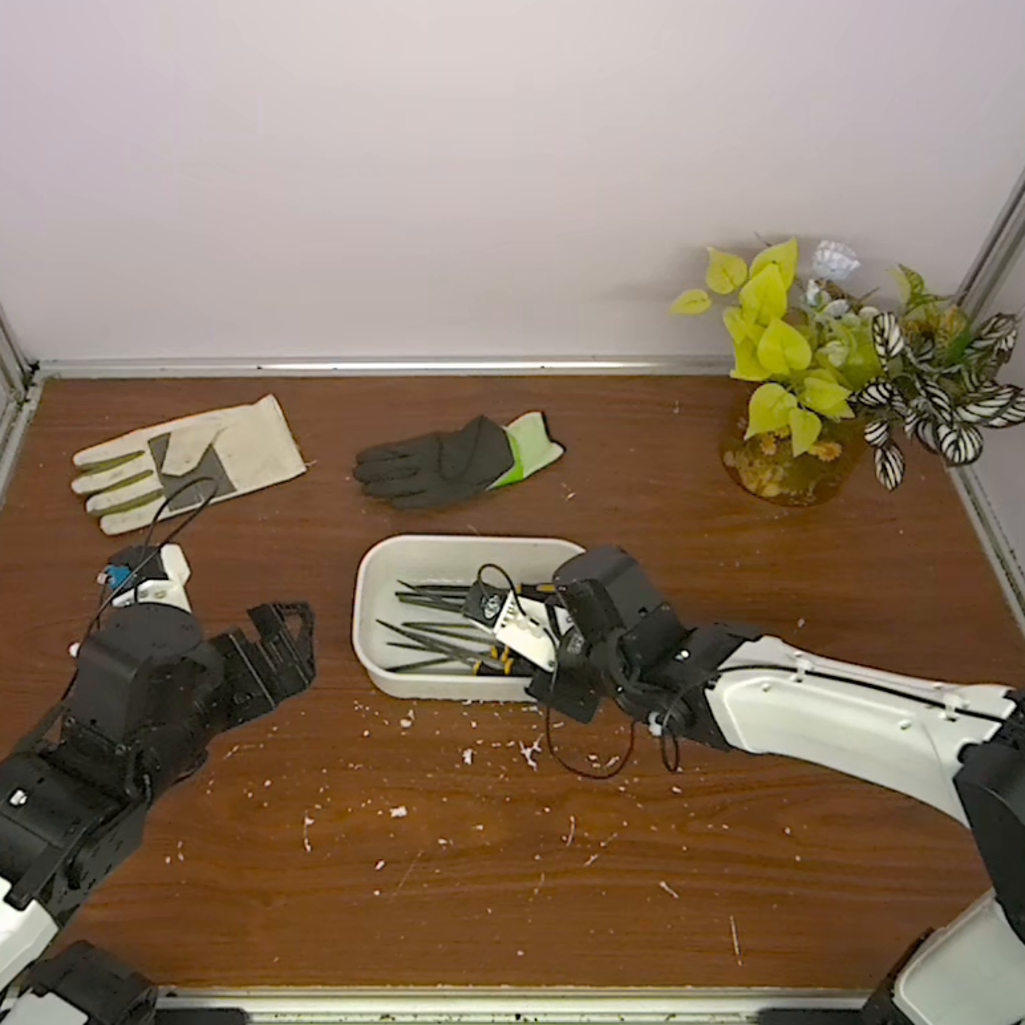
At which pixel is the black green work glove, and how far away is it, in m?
(457, 464), 1.127 m
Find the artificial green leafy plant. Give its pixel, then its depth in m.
(799, 371), 0.946 m
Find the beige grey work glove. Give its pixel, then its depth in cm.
(173, 466), 113.7 cm
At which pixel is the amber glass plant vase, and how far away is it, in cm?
(765, 465), 109.7 cm
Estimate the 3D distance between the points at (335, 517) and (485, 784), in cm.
34.8
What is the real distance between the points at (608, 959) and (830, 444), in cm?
55.9
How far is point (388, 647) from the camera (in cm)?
98.0
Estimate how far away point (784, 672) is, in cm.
60.5
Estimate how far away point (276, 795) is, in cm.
89.4
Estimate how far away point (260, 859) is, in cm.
85.3
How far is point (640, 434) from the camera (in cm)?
117.0
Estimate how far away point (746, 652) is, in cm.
64.2
